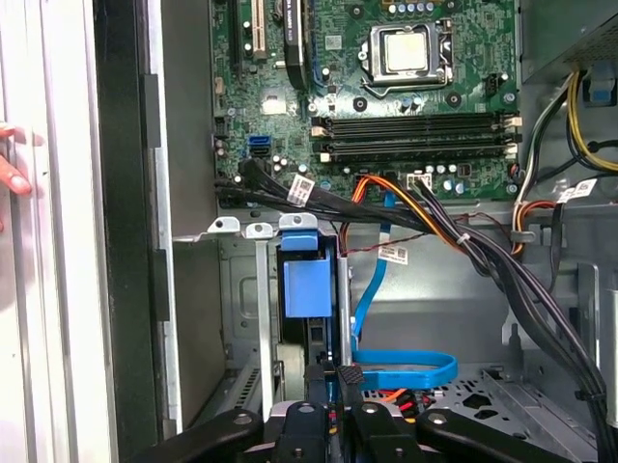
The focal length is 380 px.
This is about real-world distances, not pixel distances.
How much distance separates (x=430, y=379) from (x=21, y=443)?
1.276 feet

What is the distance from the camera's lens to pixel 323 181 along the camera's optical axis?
0.31 metres

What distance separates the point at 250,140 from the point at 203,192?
0.06 m

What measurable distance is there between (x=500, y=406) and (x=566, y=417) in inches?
1.55

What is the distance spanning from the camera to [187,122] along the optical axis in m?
0.26

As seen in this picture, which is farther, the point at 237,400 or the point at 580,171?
the point at 580,171

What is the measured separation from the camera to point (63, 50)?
34.4 centimetres

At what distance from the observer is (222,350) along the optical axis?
0.32m

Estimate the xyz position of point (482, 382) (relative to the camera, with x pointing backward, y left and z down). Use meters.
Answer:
(-0.313, -0.144, 0.120)

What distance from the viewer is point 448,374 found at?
18.4cm

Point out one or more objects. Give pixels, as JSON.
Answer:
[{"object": "cables", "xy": [406, 371]}]

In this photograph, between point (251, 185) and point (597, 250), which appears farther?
point (251, 185)

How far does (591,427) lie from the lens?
0.24m

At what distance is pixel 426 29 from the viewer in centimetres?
30.2

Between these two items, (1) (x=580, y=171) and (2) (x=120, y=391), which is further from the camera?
(1) (x=580, y=171)

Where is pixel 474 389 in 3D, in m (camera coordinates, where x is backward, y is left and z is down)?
(-0.301, -0.133, 0.121)

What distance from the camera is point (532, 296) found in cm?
23.1

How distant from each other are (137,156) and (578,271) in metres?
0.34
